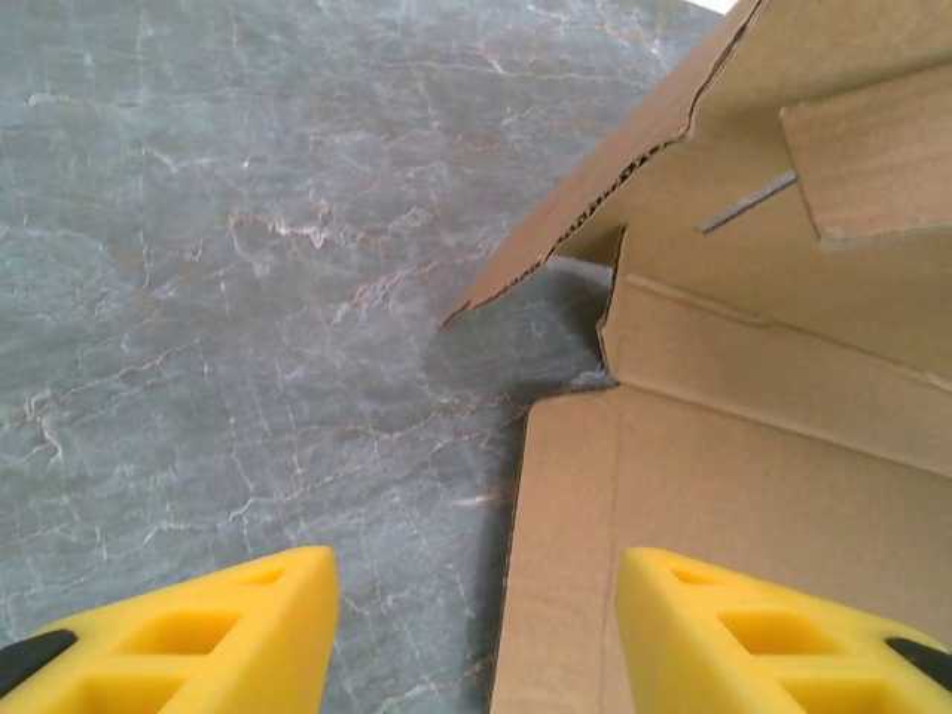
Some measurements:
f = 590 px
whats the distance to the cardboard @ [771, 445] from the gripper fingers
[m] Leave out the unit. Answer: 0.216
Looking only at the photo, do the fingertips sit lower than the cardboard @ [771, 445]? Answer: yes
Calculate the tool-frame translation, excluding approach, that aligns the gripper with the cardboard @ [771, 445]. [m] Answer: right by 0.133, down by 0.077
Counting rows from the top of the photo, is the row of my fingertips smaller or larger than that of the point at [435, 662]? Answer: smaller
